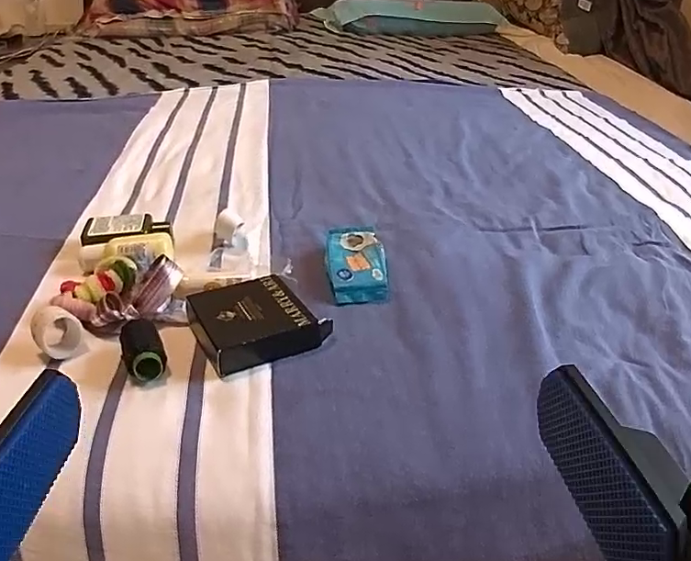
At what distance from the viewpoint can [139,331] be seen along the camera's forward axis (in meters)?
0.348

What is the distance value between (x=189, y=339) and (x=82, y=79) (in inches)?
38.25

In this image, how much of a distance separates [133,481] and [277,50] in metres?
1.222

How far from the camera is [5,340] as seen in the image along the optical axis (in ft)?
1.194

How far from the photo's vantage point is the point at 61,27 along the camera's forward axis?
5.958 ft

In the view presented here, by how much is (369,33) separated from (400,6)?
0.463 ft

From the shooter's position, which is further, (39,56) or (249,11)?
(249,11)

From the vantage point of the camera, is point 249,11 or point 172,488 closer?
point 172,488

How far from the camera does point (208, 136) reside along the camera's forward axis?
748 millimetres

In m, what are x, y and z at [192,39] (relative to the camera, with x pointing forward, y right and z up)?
(1.466, -0.434, 0.684)

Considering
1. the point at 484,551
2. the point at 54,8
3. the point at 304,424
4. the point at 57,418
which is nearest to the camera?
the point at 57,418

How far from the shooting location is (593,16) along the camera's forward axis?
1.439 m

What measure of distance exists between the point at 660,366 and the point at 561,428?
32.5 cm

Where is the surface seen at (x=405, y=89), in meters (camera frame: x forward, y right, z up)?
(0.976, 0.111, 0.341)

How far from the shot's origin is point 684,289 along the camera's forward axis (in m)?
0.455

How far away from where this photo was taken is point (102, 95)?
38.89 inches

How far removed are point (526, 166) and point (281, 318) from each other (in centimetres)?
46.9

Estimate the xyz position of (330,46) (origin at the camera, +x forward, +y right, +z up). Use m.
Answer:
(1.359, -0.033, 0.596)

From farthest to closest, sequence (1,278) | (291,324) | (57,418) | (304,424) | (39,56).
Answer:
(39,56) → (1,278) → (291,324) → (304,424) → (57,418)

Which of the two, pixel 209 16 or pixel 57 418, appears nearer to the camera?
pixel 57 418

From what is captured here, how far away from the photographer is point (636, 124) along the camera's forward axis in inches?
35.86

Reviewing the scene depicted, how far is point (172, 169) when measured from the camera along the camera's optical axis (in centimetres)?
64.9

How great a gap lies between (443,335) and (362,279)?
0.255 ft
